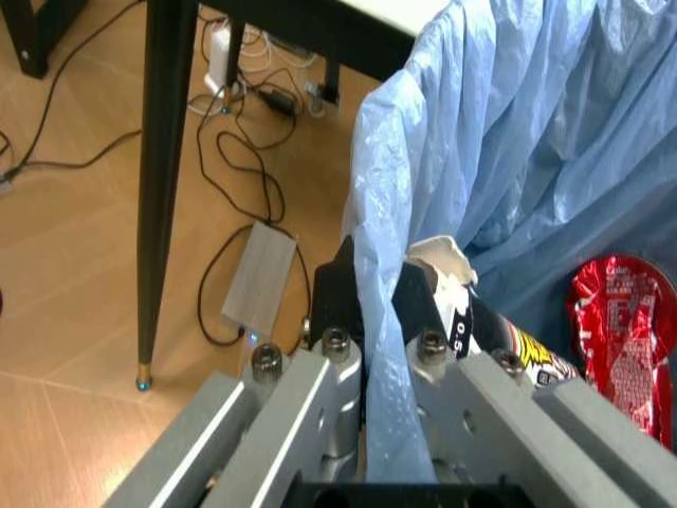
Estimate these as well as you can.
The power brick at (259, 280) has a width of 5 inches.
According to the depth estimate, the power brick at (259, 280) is 36 inches from the camera.
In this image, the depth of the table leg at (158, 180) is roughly 17 inches.
